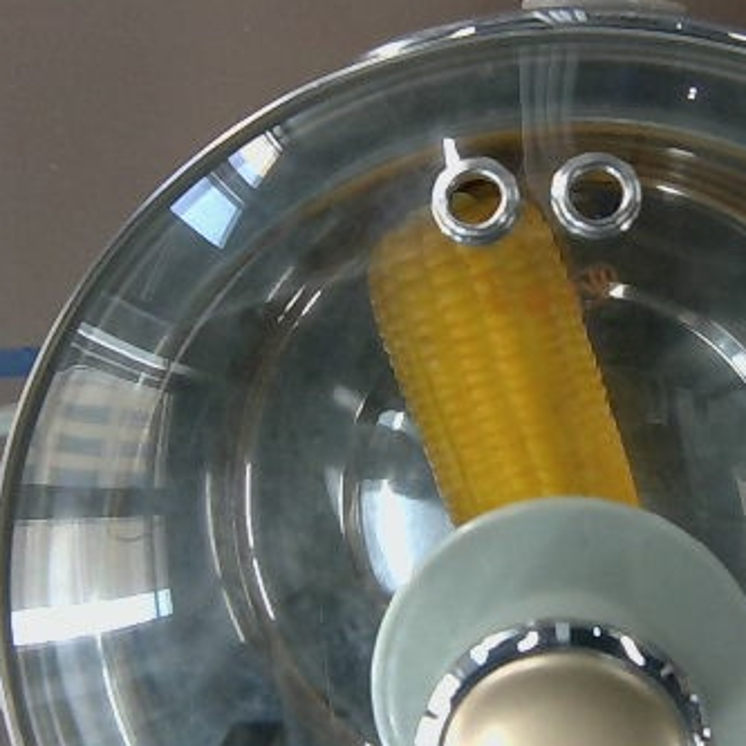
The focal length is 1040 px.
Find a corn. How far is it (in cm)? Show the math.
Location: (480, 321)
Edge pixels: (406, 396), (588, 341)
Apparent size = √((588 − 406)² + (396 − 341)²) = 190 px
Actual size ≈ 4.7 cm
Depth = focal length × actual size / apparent size = 1040 × 4.7 / 190 = 25.7 cm
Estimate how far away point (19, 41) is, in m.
0.336
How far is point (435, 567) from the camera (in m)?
0.177
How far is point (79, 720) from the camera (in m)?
0.224
